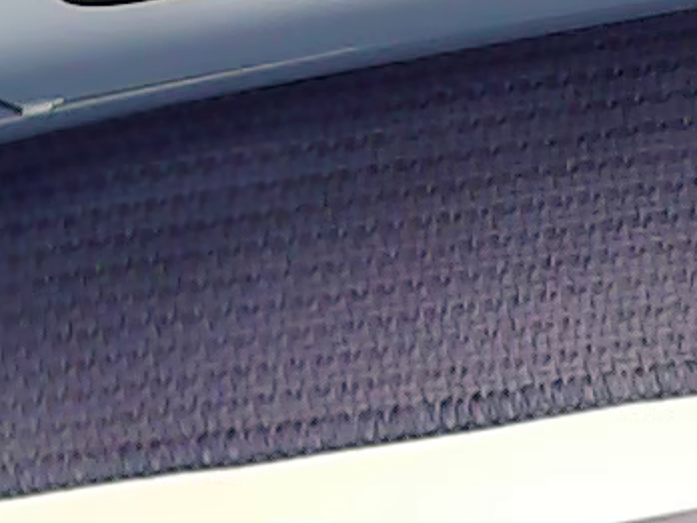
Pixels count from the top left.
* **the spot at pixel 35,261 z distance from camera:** 34 centimetres
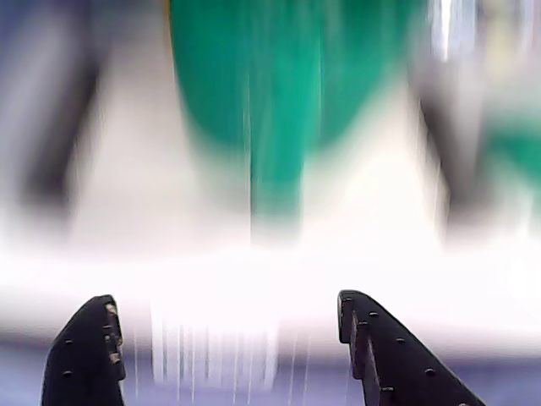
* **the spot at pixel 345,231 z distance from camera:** 34 centimetres
